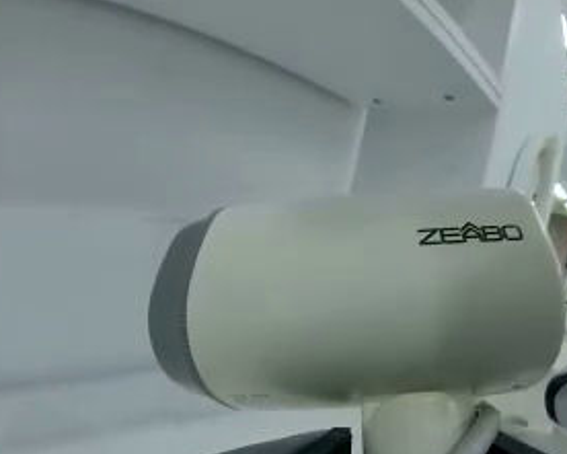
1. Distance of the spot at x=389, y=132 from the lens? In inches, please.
About 18.6 inches
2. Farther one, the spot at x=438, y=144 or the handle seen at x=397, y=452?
The spot at x=438, y=144
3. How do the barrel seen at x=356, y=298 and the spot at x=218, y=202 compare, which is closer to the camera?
The barrel seen at x=356, y=298
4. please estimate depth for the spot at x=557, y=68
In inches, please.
About 41.5 inches
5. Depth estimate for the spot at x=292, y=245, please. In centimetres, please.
About 8.5 centimetres
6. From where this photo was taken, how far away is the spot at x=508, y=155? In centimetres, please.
About 87.3 centimetres
